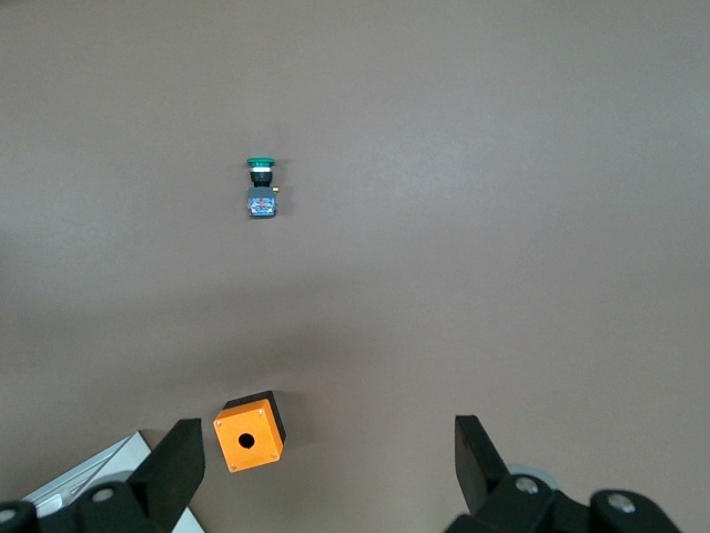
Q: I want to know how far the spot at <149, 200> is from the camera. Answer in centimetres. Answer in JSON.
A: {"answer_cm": 60.1}
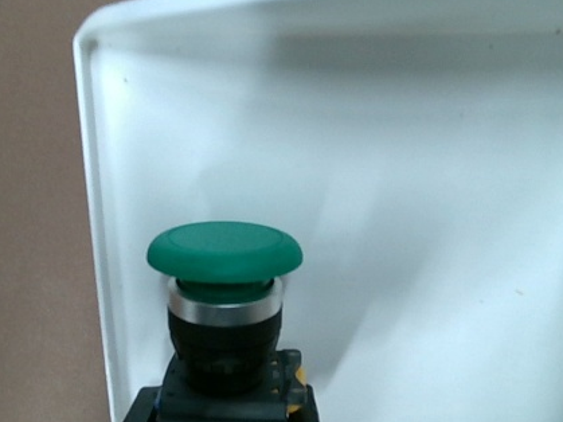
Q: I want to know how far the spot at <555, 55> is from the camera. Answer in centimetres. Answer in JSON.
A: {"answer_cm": 19.3}
